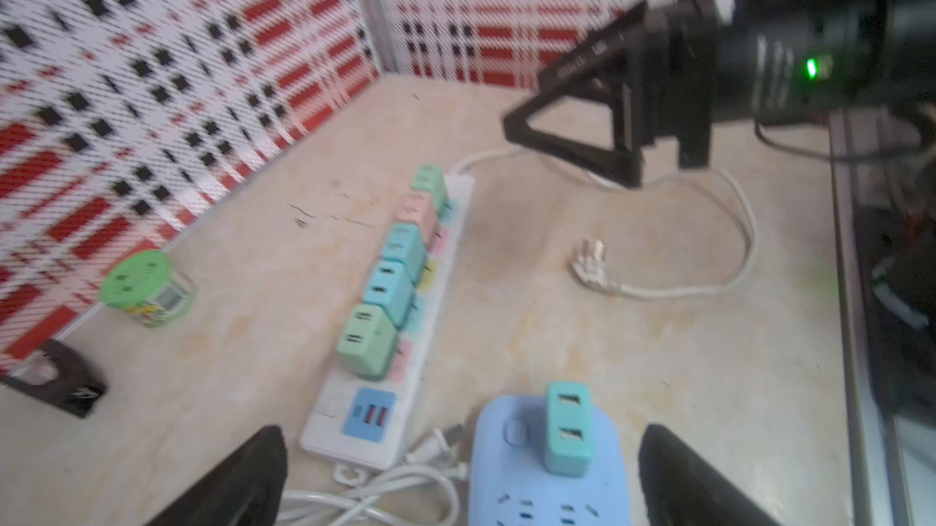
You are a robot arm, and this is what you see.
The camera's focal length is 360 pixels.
Scanning the picture left to right like English text, which would you reach first, the teal plug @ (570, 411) or the white power strip?

The white power strip.

In this frame rotated by 180 degrees, is the white power strip to the right or left of the teal plug?

Right.

